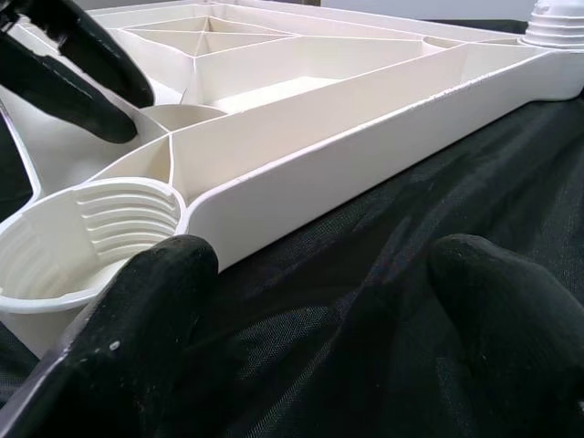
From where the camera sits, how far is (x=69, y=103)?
6.67 inches

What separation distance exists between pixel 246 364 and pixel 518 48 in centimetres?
25.4

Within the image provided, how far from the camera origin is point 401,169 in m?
0.184

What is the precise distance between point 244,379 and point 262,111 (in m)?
0.112

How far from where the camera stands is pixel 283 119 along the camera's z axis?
176 millimetres

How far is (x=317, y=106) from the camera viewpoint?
0.620ft

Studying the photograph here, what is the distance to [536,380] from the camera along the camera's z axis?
6.2 centimetres

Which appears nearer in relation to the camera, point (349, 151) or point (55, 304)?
point (55, 304)

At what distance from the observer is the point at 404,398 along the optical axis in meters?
0.096

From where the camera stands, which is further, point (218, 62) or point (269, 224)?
point (218, 62)

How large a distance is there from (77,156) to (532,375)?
21.7cm

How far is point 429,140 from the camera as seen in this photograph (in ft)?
0.618

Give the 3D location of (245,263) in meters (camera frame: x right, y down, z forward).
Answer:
(-0.016, 0.019, 0.136)

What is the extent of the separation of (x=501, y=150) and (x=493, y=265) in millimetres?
154

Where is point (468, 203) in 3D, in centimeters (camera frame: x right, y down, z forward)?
(8.0, -0.4, 16.3)

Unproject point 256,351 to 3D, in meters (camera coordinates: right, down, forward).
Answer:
(-0.009, 0.041, 0.109)

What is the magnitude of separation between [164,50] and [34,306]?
0.243 metres

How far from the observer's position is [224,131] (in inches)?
6.19

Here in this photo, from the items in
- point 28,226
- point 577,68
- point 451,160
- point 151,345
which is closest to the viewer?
point 151,345

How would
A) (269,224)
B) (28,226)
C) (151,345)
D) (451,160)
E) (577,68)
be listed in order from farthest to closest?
(577,68) > (451,160) > (269,224) > (28,226) > (151,345)

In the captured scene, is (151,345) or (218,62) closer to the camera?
(151,345)

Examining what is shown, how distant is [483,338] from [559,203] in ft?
0.408

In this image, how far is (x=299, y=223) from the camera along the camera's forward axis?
5.91 inches
